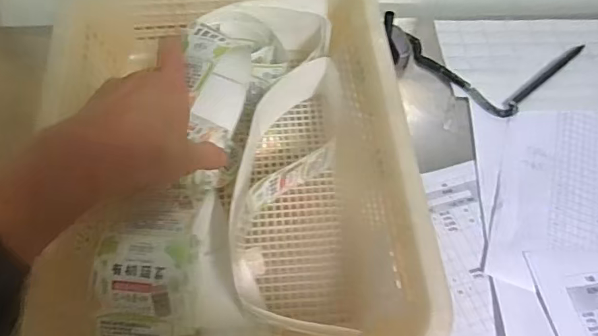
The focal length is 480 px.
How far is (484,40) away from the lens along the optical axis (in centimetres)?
55.7

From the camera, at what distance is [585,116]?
0.507 meters

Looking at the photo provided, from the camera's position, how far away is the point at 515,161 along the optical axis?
47.3 centimetres

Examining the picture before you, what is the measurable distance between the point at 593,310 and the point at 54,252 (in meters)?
0.413

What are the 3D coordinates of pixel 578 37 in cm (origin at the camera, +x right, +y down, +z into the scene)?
(32.6, -15.3, 57.2)

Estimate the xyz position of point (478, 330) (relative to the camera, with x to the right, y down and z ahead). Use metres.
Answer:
(0.144, 0.131, 0.384)

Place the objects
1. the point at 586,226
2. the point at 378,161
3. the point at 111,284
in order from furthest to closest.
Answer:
the point at 586,226, the point at 378,161, the point at 111,284

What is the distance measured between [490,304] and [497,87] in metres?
0.236

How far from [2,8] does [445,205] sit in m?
0.540

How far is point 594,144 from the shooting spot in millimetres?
487

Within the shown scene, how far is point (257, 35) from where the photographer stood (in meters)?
0.429

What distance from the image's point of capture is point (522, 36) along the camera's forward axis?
0.564 metres

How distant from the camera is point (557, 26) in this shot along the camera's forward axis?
1.915ft

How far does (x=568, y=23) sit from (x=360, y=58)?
34.4 centimetres

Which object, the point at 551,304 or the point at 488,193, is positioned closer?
the point at 551,304

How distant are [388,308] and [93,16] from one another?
1.133 ft

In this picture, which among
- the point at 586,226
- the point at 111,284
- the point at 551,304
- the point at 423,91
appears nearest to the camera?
the point at 111,284

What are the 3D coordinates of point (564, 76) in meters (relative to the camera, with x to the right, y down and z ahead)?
(0.287, -0.099, 0.527)

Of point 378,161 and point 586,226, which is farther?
point 586,226

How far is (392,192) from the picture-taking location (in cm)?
33.8

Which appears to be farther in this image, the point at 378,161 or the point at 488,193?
the point at 488,193

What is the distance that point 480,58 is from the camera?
0.538 m

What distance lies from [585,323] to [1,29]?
2.184 ft
